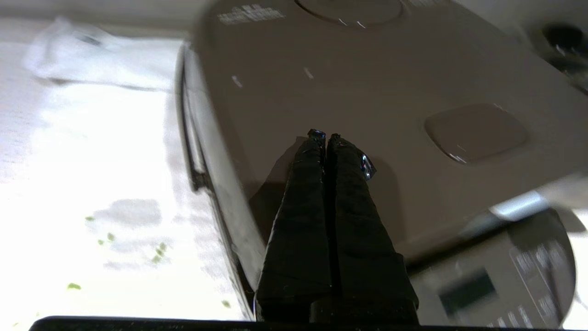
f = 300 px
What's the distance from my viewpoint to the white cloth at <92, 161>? 37.8 cm
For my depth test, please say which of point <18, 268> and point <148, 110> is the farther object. Point <148, 110>
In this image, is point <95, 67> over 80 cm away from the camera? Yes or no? No
